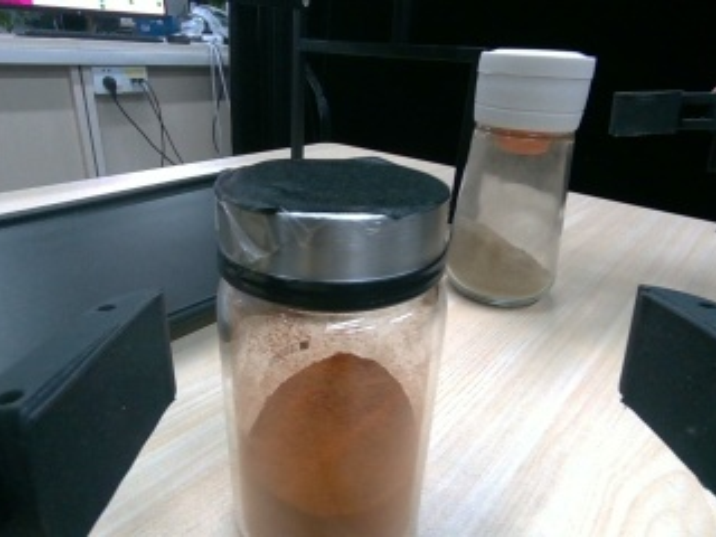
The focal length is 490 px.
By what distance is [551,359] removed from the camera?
21.4 cm

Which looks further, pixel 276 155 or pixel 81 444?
pixel 276 155

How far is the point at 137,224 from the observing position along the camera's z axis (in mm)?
339

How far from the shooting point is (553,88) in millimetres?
205

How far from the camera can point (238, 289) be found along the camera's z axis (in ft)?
0.298

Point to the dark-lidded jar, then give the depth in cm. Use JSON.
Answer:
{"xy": [332, 345], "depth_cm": 8.9}

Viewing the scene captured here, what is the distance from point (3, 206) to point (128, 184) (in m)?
0.101

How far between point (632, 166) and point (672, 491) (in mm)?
1012

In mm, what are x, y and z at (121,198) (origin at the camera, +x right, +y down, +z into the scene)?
(-190, -57, 389)

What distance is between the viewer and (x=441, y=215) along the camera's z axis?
0.297 feet

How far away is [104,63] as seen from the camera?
57.67 inches

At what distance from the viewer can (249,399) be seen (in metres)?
0.099

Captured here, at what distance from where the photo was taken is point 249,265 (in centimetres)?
8.6

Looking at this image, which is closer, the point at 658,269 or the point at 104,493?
the point at 104,493

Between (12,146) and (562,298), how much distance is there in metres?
1.579

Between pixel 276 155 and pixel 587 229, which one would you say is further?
pixel 276 155

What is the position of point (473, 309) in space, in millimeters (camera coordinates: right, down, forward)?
(60, 22, 254)
